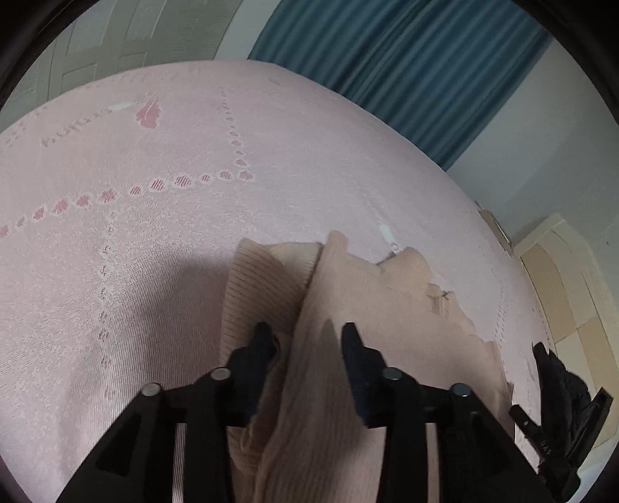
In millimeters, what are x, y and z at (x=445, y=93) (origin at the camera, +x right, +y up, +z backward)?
(1060, 1333, -1201)

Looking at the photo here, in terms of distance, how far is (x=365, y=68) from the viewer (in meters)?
1.23

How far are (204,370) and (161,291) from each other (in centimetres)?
5.7

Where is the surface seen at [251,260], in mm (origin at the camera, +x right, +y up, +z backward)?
(-31, 4, -131)

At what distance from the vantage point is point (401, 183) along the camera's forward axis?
1.604 feet

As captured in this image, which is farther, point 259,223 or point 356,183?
point 356,183

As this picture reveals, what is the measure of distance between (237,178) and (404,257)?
195 millimetres

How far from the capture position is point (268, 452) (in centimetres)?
9.7

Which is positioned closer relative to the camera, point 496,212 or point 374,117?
point 374,117

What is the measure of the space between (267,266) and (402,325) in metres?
0.14

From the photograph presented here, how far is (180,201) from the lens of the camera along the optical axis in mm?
178

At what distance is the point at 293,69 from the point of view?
1.35m

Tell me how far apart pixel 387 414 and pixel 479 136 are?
2.24 m

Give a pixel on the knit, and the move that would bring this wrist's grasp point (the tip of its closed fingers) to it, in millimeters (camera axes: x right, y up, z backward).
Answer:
(383, 309), offset (69, -1, -68)

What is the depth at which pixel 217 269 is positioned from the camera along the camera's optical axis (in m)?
0.16

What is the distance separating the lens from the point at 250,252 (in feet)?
0.43

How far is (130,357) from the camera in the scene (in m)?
0.10

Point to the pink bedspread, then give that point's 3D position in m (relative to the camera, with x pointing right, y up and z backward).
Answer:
(155, 232), at (-0.113, 0.027, -0.151)

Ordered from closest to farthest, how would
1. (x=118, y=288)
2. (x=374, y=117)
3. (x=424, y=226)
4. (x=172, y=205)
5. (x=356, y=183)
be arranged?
(x=118, y=288)
(x=172, y=205)
(x=356, y=183)
(x=424, y=226)
(x=374, y=117)
